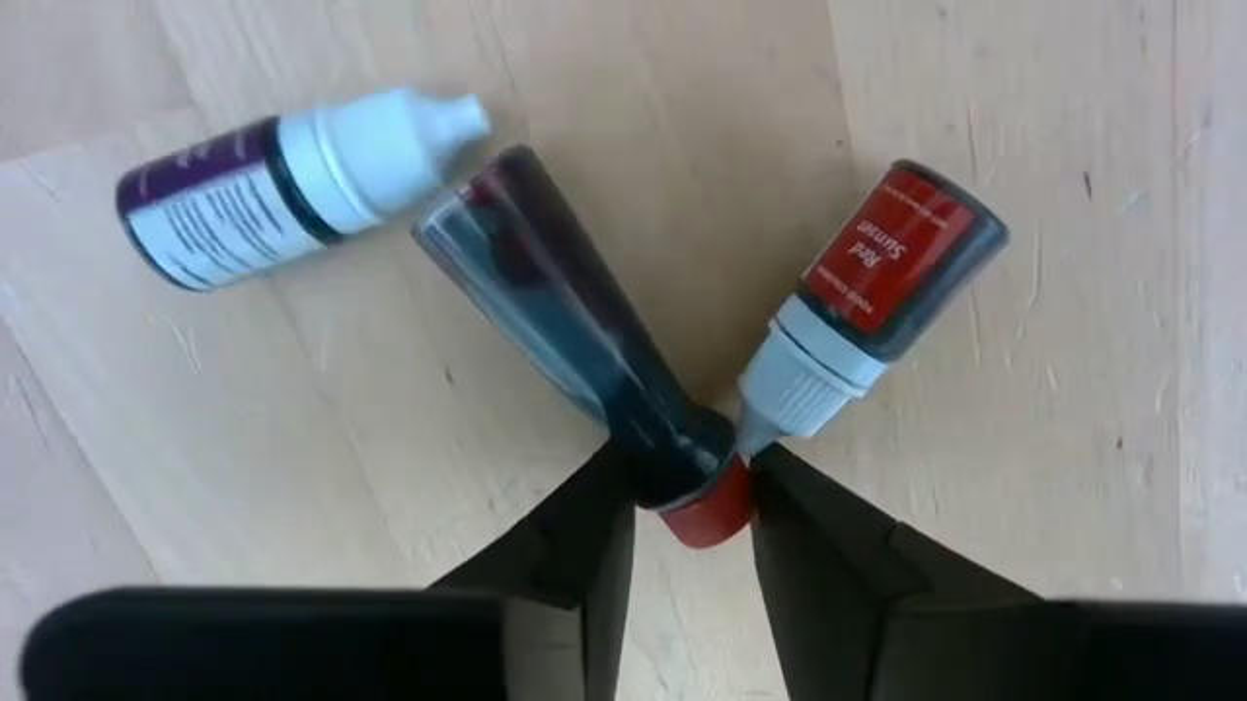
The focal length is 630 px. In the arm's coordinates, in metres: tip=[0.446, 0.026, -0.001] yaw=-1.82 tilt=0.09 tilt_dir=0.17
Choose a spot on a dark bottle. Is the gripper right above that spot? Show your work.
Dark bottle: at (566, 320)
Spot straight below the gripper: (687, 466)
Offset right in the image ≈ -0.019 m
Offset up in the image ≈ 0.028 m
Image right, in the arm's axes = (cos(yaw), sin(yaw)) = (cos(-1.82), sin(-1.82)) = (-0.247, -0.969)
Image up, in the arm's axes = (-sin(yaw), cos(yaw)) = (0.969, -0.247)
Move = offset right × image right + offset up × image up = -0.019 × (-0.247, -0.969) + 0.028 × (0.969, -0.247) = (0.032, 0.011) m
New position = tip + move = (0.446, 0.026) + (0.032, 0.011) = (0.478, 0.037) m
Distance to move = √(0.032² + 0.011²) = 0.034 m
Lined up (within 0.02 m)? 0.034 ≥ 0.02, so no
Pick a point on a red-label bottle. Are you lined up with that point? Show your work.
Red-label bottle: at (879, 283)
Spot straight below the gripper: (687, 466)
Offset right in the image ≈ 0.024 m
Offset up in the image ≈ 0.034 m
Image right, in the arm's axes = (cos(yaw), sin(yaw)) = (cos(-1.82), sin(-1.82)) = (-0.247, -0.969)
Image up, in the arm's axes = (-sin(yaw), cos(yaw)) = (0.969, -0.247)
Move = offset right × image right + offset up × image up = 0.024 × (-0.247, -0.969) + 0.034 × (0.969, -0.247) = (0.027, -0.032) m
New position = tip + move = (0.446, 0.026) + (0.027, -0.032) = (0.473, -0.006) m
Distance to move = √(0.027² + (-0.032)²) = 0.042 m
Lined up (within 0.02 m)? 0.042 ≥ 0.02, so no
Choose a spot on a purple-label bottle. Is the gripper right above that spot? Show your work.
Purple-label bottle: at (283, 185)
Spot straight below the gripper: (687, 466)
Offset right in the image ≈ -0.056 m
Offset up in the image ≈ 0.048 m
Image right, in the arm's axes = (cos(yaw), sin(yaw)) = (cos(-1.82), sin(-1.82)) = (-0.247, -0.969)
Image up, in the arm's axes = (-sin(yaw), cos(yaw)) = (0.969, -0.247)
Move = offset right × image right + offset up × image up = -0.056 × (-0.247, -0.969) + 0.048 × (0.969, -0.247) = (0.060, 0.042) m
New position = tip + move = (0.446, 0.026) + (0.060, 0.042) = (0.506, 0.068) m
Distance to move = √(0.060² + 0.042²) = 0.073 m
Lined up (within 0.02 m)? 0.073 ≥ 0.02, so no
